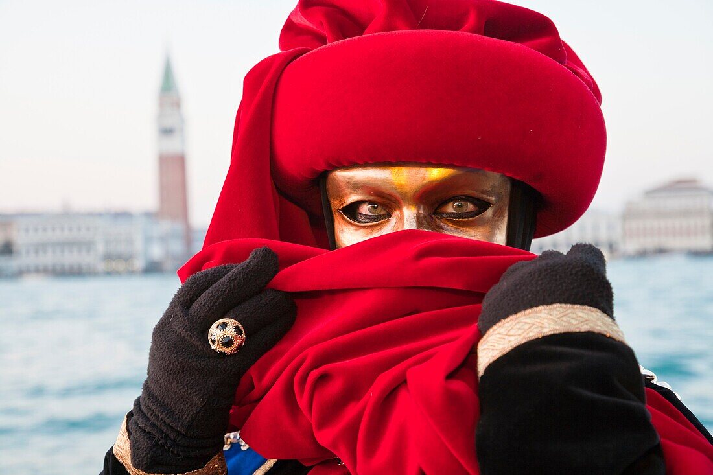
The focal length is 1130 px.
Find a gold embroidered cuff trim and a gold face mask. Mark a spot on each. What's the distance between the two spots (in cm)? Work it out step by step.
Gold embroidered cuff trim: at (542, 328), depth ≈ 66.7 cm
Gold face mask: at (418, 201), depth ≈ 85.4 cm
Gap in the image plane ≈ 10.3 cm
Depth gap = 85.4 - 66.7 = 18.7 cm
Straight-line distance = √(gap in the image plane² + depth gap²) = √(10.3² + 18.7²) = 21.3 cm
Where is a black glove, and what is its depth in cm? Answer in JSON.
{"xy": [198, 367], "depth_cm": 76.6}
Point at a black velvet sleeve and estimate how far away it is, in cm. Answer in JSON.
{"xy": [566, 409], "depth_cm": 65.0}
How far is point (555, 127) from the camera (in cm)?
83.3
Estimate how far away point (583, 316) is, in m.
0.668
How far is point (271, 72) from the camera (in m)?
0.893
